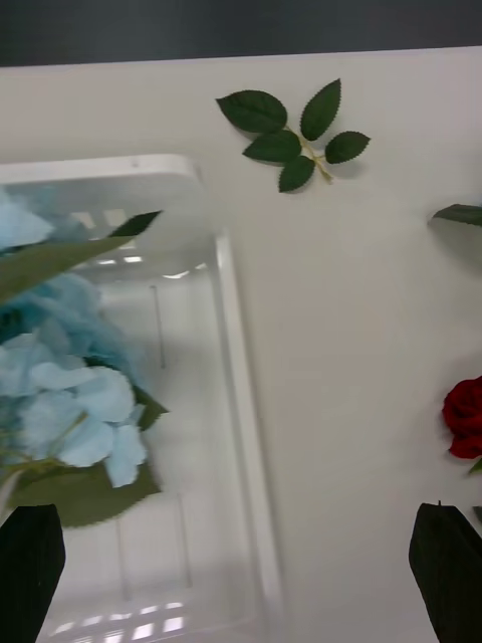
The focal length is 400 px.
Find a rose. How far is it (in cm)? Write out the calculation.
Position in the image: (462, 409)
Endpoints: (461, 381), (461, 457)
Apparent size = 457 - 381 = 76 px
Real size ≈ 6.8 cm
Distance = focal length × real size / apparent size = 400 × 6.8 / 76 = 35.8 cm
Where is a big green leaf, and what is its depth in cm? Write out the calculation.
Position in the image: (323, 108)
Endpoints: (310, 100), (335, 116)
Apparent size = √((335 - 310)² + (116 - 100)²) = 30 px
Real size ≈ 2.9 cm
Distance = focal length × real size / apparent size = 400 × 2.9 / 30 = 38.7 cm
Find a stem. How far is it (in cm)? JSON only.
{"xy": [305, 144], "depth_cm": 40.5}
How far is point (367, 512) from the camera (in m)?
0.35
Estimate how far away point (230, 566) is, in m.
0.32
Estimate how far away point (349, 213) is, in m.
0.40
